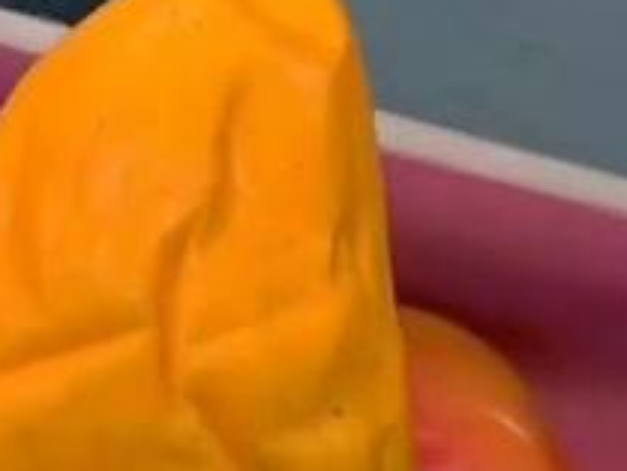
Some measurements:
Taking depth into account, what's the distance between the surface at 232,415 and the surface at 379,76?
about 46.2 inches
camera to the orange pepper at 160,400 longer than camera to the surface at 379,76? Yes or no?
no
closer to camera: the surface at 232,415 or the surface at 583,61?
the surface at 232,415
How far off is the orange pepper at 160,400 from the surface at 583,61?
about 49.5 inches
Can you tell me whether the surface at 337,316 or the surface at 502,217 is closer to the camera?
the surface at 337,316
